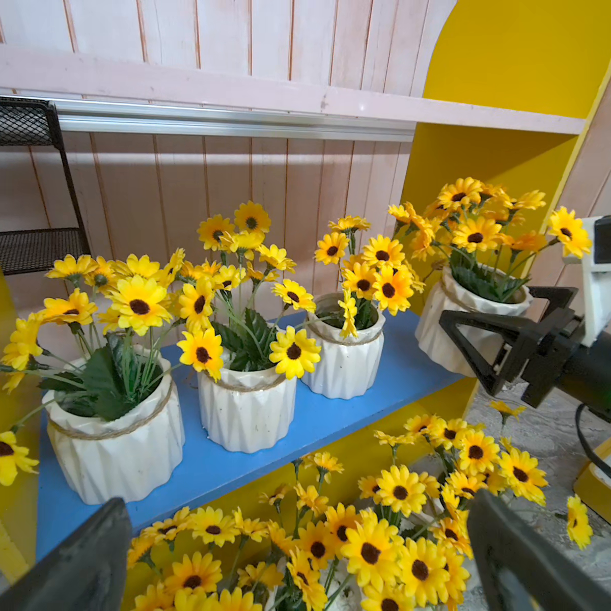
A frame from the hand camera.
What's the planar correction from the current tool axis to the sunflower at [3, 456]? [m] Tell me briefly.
Move the gripper 0.154 m left and 0.055 m down.
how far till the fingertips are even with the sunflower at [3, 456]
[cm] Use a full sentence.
Moving straight along its axis, the tool tip reaches the level of the sunflower at [3, 456] after 6.5 cm.
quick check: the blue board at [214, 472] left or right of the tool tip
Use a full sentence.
From the hand's current position, the blue board at [214, 472] is to the left.
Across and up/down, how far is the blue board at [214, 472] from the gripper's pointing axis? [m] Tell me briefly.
Shift 0.071 m left and 0.153 m down.
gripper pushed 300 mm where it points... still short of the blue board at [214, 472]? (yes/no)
No.
